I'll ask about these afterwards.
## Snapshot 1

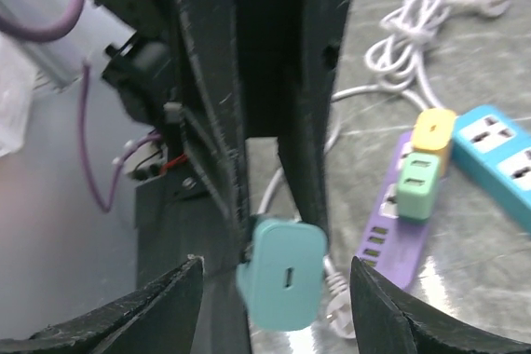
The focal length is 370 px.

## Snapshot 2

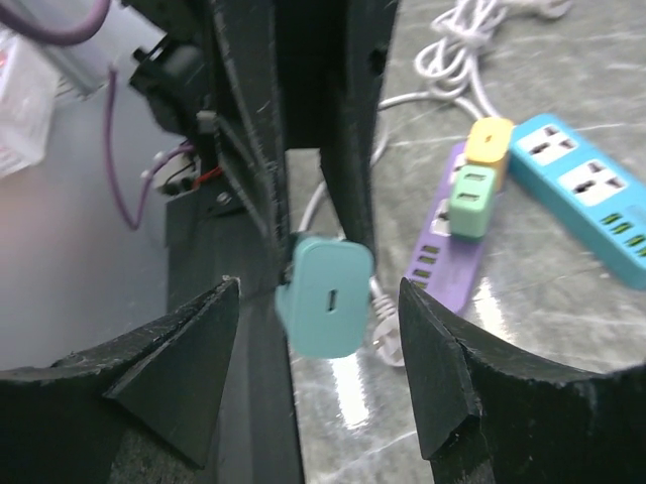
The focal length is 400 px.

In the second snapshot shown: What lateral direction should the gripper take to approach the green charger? Right.
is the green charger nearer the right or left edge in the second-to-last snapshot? Right.
